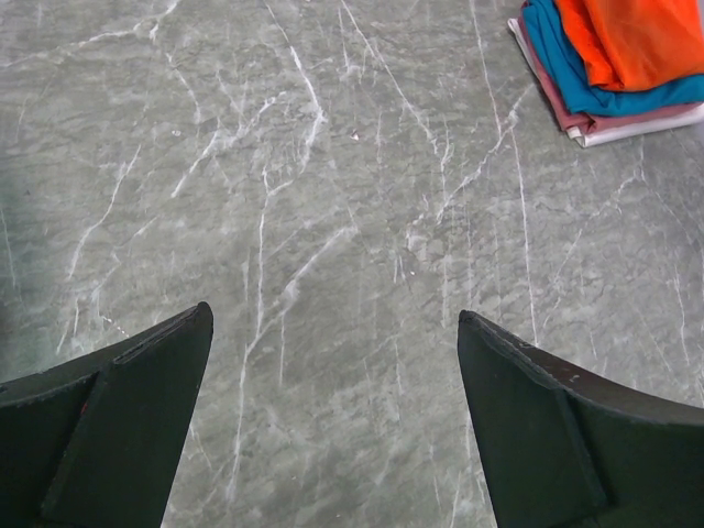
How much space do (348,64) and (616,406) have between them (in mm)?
496

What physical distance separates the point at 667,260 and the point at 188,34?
2.067ft

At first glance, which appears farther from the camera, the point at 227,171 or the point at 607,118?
the point at 607,118

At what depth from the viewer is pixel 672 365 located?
48.9 cm

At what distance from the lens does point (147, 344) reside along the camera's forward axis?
0.106 m

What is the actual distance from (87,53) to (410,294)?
37.5cm

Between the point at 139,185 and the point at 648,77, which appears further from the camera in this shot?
the point at 648,77

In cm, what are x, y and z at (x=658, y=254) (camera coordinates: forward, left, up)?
(54.9, -39.7, 1.6)

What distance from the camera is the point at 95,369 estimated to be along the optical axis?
0.295 feet

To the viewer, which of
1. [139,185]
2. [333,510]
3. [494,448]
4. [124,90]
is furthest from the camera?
[124,90]

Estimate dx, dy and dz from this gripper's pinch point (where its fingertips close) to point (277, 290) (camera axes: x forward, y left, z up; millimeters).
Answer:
(223, 57, -3)

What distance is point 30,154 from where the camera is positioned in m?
0.346

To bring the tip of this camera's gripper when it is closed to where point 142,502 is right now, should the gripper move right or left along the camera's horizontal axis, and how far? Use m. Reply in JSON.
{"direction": "left", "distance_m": 0.044}

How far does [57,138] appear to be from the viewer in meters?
0.357

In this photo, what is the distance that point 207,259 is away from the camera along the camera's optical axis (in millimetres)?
362

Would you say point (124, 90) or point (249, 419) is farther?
point (124, 90)

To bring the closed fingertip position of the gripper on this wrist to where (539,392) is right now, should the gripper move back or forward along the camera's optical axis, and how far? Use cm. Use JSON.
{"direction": "back", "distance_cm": 6.4}

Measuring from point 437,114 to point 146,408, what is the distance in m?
0.483

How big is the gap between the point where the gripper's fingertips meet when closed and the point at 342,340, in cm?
23.0

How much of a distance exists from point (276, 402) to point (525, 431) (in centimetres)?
27.6

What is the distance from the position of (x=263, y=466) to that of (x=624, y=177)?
57.9 centimetres

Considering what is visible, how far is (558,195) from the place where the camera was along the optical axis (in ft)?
1.728

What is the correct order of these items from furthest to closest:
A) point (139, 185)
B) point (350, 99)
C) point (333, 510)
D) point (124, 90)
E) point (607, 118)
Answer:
point (607, 118) → point (350, 99) → point (124, 90) → point (139, 185) → point (333, 510)

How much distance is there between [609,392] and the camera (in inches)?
3.12

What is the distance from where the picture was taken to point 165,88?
15.98 inches

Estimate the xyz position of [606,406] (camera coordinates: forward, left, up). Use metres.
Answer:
(0.069, -0.042, -0.023)

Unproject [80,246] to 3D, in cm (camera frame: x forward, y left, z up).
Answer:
(33.3, 21.1, 1.6)
